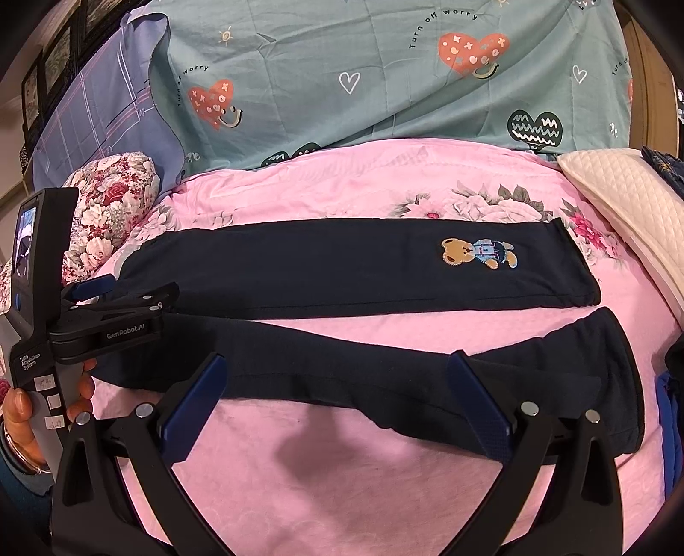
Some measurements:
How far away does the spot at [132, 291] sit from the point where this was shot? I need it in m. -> 0.288 m
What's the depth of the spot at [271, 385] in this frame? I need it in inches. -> 6.5 in
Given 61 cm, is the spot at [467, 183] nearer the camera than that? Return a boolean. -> True
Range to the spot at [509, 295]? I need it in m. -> 0.196 m
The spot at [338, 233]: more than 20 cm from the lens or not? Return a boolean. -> True
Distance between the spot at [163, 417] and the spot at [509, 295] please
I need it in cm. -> 24.8 cm
